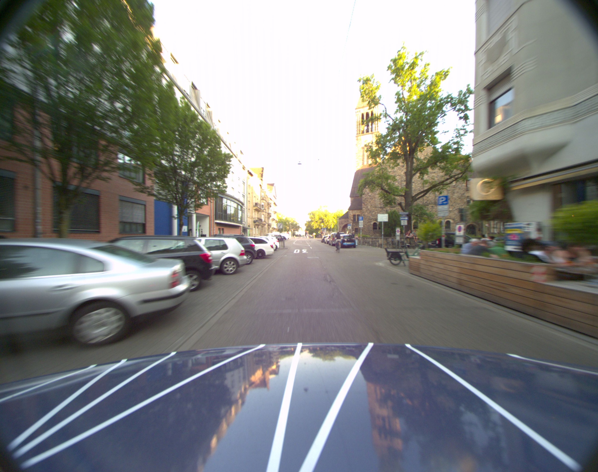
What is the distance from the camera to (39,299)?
2.56 meters

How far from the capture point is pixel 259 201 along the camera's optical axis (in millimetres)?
55592

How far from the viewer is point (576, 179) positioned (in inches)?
230

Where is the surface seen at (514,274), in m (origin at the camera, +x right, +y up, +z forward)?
(3.88, -0.66, 3.81)

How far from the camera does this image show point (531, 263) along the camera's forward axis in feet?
12.5

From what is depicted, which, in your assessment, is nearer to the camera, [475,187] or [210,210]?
[475,187]

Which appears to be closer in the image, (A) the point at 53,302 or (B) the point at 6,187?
(A) the point at 53,302

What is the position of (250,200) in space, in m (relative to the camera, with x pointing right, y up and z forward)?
(-11.36, 8.72, 48.34)

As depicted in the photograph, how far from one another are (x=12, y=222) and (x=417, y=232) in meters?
16.2

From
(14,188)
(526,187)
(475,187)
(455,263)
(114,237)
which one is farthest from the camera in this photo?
(114,237)

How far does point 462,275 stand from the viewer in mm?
5069

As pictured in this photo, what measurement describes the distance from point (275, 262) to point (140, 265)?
30.6 feet

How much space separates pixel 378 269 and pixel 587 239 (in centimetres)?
676

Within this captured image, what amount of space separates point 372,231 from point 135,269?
1583 inches

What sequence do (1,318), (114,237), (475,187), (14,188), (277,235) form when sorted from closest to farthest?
(1,318) → (475,187) → (14,188) → (114,237) → (277,235)

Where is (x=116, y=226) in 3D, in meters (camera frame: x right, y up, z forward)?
(-11.84, 0.74, 13.53)

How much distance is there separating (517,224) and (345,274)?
638 centimetres

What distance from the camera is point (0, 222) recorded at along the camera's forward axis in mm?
8385

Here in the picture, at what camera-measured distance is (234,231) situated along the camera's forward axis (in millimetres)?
37167

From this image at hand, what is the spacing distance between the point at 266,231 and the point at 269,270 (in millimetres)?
60269

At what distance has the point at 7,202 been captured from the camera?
8659 mm

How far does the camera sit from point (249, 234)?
48144 millimetres

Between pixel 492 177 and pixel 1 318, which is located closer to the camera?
pixel 1 318
